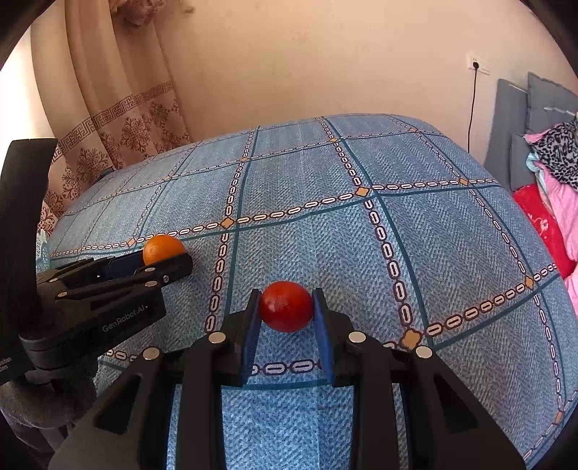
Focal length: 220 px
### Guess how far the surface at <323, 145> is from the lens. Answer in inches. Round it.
Somewhere near 11 in.

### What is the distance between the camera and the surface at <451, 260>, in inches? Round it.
5 in from the camera.

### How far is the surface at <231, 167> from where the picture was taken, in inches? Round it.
About 11 in.

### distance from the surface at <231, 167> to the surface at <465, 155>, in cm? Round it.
32 cm or so.

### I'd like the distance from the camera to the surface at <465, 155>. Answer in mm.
I'd say 215 mm.

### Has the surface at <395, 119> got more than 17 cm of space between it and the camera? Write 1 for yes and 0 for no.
1

